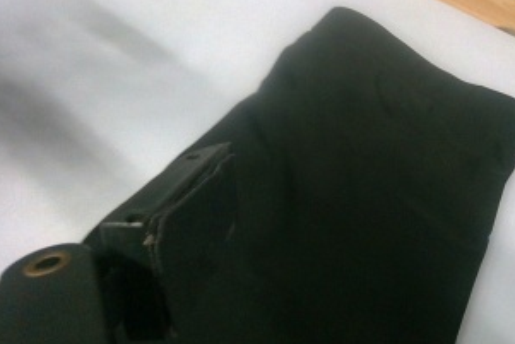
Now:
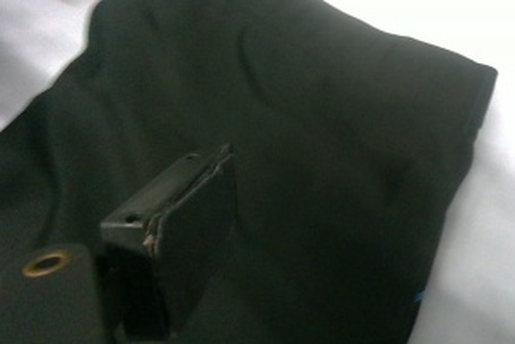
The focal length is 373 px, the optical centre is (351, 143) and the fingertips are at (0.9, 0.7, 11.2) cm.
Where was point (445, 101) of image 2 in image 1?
[504, 127]
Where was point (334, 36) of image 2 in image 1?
[436, 81]
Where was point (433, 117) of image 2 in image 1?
[497, 135]
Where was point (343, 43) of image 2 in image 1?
[445, 88]
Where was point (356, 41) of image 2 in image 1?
[450, 86]
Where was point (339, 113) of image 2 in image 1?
[441, 130]
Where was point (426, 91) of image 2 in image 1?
[493, 120]
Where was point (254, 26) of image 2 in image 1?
[386, 71]
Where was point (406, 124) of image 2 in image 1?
[481, 138]
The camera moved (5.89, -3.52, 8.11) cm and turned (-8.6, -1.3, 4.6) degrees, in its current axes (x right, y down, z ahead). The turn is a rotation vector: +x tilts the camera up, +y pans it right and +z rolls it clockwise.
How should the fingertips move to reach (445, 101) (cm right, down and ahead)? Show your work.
Match in image 1: (504, 127)
Lens distortion: small
Corrected for the turn = (504, 127) rotated by (8.6, 1.3, -4.6) degrees = (513, 57)
Shift in x = 513 - 445 = 68 px
Pixels from centre = 513 - 351 = 162 px
Depth = (focal length × move right - pixels from centre × move ahead) / shift = (373 × 5.89 - 162 × 8.11) / 68 = (2196.97 - 1313.82) / 68 = 883.15 / 68 = 13.0 cm
Right of the camera = (x - centre x) × depth / focal length = (445 - 351) × 13.0 / 373 = 3.3 cm
Down from the camera = (y - centre y) × depth / focal length = (101 - 143) × 13.0 / 373 = -1.5 cm
From the fingertips = (right, down, depth) - fingertips = (3.3, -1.5, 13.0) - (0.9, 0.7, 11.2) = (2.4, -2.2, 1.8) cm
Between the fingers? no
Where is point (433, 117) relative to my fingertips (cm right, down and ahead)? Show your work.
Match in image 1: (497, 135)
Lens distortion: small
Corrected for the turn = (497, 135) rotated by (8.6, 1.3, -4.6) degrees = (506, 66)
Shift in x = 506 - 433 = 73 px
Pixels from centre = 506 - 351 = 155 px
Depth = (focal length × move right - pixels from centre × move ahead) / shift = (373 × 5.89 - 155 × 8.11) / 73 = (2196.97 - 1257.05) / 73 = 939.92 / 73 = 12.9 cm
Right of the camera = (x - centre x) × depth / focal length = (433 - 351) × 12.9 / 373 = 2.8 cm
Down from the camera = (y - centre y) × depth / focal length = (117 - 143) × 12.9 / 373 = -0.9 cm
From the fingertips = (right, down, depth) - fingertips = (2.8, -0.9, 12.9) - (0.9, 0.7, 11.2) = (1.9, -1.6, 1.7) cm
Between the fingers? no
